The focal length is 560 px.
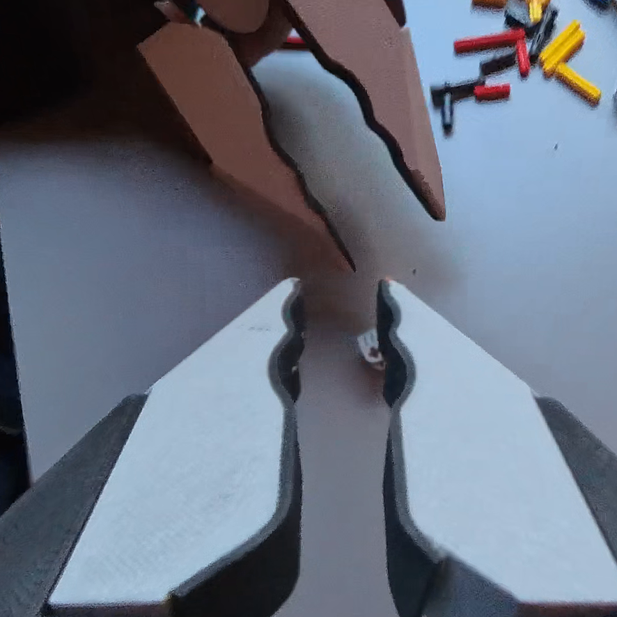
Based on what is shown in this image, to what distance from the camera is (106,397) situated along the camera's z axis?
25.8cm

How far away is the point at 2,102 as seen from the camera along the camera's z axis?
0.331 m

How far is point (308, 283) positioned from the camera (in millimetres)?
247

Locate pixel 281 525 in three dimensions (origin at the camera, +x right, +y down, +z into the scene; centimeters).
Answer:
(-0.3, 2.9, 7.1)

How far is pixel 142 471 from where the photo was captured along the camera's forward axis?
81mm

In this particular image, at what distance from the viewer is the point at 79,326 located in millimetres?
277

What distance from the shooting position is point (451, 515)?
0.235 ft

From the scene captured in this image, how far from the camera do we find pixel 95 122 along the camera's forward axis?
325mm

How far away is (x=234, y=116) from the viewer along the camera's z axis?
0.188m

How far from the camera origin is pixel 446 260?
23.0 centimetres
